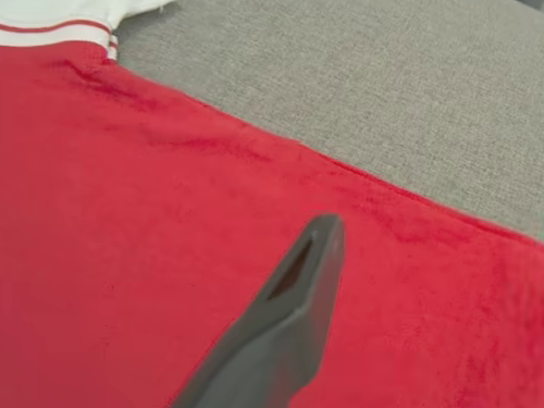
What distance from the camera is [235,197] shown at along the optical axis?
24.4 cm

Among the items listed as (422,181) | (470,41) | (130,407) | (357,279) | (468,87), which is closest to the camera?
(130,407)

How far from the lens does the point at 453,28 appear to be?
326 millimetres

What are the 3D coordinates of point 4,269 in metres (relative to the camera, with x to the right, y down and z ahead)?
(-0.093, 0.023, 0.227)

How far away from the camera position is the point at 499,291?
22.0 cm

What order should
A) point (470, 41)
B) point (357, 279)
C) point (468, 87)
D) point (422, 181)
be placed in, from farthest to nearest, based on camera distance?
point (470, 41), point (468, 87), point (422, 181), point (357, 279)

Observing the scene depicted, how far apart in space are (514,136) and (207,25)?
17.7 cm

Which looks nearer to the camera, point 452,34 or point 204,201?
point 204,201

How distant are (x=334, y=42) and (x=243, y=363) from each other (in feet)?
0.840

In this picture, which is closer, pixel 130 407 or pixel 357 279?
pixel 130 407

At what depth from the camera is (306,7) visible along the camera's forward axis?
12.62 inches

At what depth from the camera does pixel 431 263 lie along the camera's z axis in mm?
228

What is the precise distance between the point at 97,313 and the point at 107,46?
125 mm

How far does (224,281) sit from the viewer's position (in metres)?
0.225

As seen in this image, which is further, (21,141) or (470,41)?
(470,41)

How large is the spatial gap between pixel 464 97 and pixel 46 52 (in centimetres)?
20.5

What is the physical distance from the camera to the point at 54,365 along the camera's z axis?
0.211 meters

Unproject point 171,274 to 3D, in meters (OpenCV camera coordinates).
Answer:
(-0.037, 0.027, 0.226)

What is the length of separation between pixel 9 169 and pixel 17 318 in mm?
63

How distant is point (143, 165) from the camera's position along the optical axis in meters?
0.252

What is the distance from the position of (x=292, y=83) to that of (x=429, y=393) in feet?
0.546

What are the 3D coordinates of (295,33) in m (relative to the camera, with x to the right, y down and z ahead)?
(0.013, -0.095, 0.306)

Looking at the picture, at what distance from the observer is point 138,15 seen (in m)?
0.306
